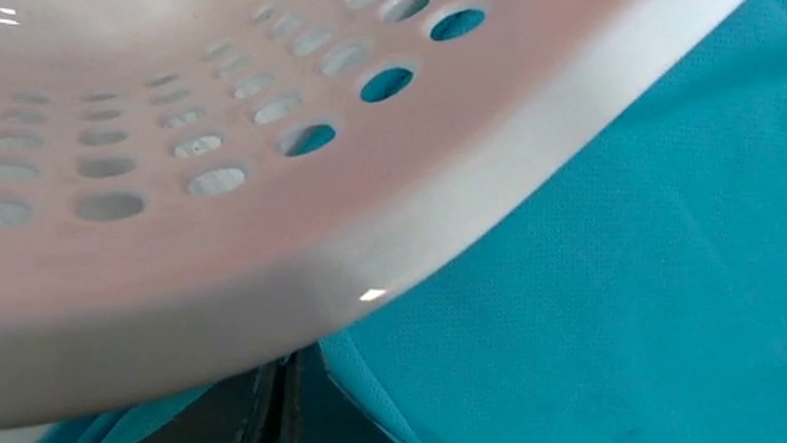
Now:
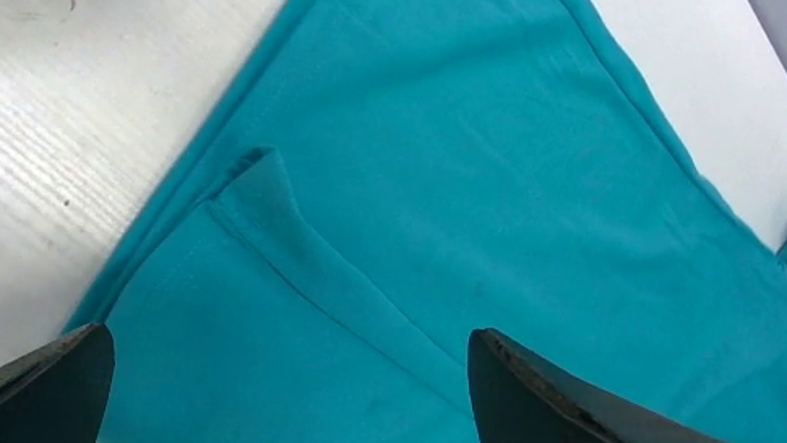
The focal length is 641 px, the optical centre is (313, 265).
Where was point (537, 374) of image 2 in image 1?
on the gripper
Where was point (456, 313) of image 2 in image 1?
out of view
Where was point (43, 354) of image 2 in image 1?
on the gripper
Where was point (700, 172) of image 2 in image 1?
out of view
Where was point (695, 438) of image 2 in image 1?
on the gripper
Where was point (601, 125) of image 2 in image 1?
out of view
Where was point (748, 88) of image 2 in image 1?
out of view
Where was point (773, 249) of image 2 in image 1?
out of view
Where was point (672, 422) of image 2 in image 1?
on the gripper
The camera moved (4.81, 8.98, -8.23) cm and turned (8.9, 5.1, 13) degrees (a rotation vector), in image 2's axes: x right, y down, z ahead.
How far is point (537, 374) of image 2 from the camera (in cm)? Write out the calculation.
Same point in image 1: it moves with the camera, so can't triangulate
Depth ≈ 11.0 cm
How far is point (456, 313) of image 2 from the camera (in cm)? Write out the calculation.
Same point in image 1: out of view, so can't triangulate
Depth ≈ 31.0 cm
